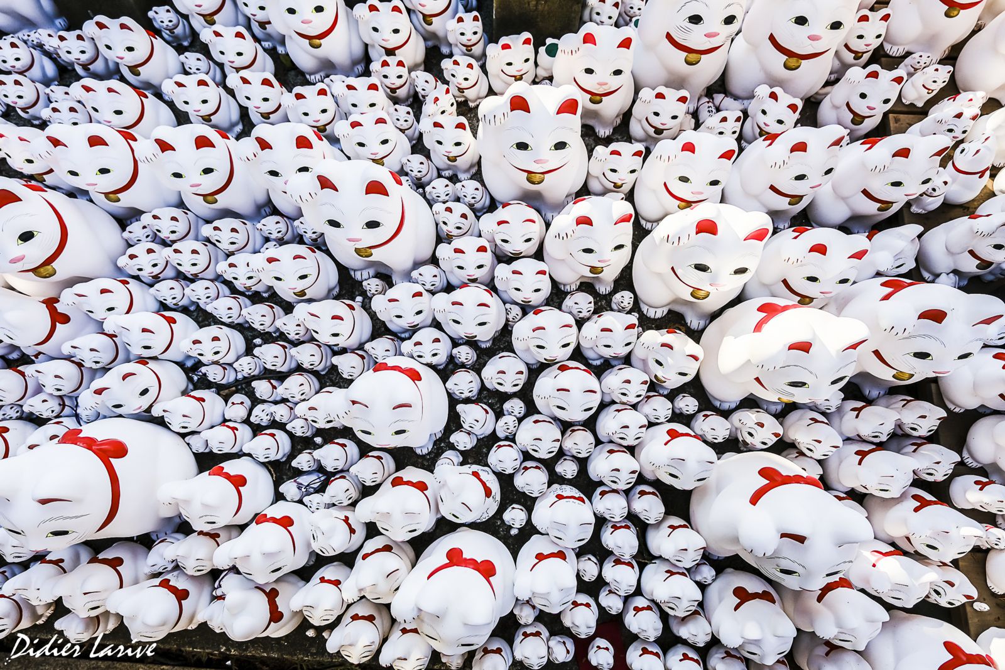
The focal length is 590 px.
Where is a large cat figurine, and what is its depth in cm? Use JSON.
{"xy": [532, 145], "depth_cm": 112.4}
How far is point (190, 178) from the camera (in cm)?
120.0
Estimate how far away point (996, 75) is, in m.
1.343
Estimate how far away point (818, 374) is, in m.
0.982
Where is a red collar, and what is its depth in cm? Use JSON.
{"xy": [105, 460], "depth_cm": 109.8}
